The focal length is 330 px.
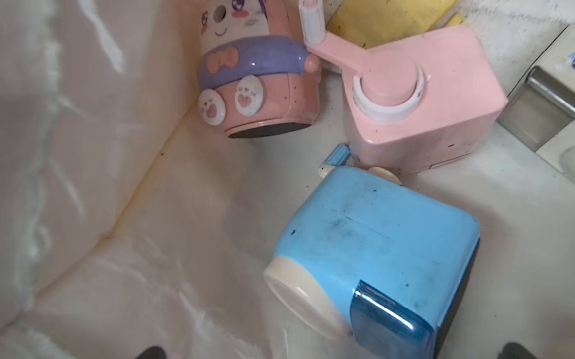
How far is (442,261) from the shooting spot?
0.123 m

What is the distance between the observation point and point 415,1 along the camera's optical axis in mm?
184

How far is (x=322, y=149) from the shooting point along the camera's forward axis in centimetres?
23.0

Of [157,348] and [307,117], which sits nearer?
[157,348]

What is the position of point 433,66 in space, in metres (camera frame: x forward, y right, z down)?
(0.167, 0.078, -0.056)

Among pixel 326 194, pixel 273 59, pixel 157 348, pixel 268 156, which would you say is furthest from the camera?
pixel 268 156

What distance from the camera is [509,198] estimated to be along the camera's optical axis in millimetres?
195

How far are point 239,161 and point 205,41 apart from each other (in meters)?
0.070

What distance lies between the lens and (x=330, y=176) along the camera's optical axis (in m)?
0.157

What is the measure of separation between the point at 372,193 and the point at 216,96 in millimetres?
94

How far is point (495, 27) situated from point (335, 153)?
142 mm

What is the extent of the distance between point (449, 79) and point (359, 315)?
11.8cm

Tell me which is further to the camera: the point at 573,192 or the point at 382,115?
the point at 573,192

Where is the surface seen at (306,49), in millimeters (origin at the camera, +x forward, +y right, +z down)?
(187, 12, -68)

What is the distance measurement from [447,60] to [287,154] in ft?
0.373

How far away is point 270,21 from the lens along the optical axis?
0.181 metres

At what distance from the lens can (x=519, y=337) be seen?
6.40 inches

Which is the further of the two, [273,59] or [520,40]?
[520,40]

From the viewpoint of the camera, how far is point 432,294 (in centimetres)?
11.8

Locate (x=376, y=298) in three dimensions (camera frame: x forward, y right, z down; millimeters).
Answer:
(122, 34, 42)

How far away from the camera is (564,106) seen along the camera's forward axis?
6.42 inches

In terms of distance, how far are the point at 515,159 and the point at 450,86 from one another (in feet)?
0.275

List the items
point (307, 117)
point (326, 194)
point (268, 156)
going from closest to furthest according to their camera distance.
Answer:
point (326, 194) → point (307, 117) → point (268, 156)
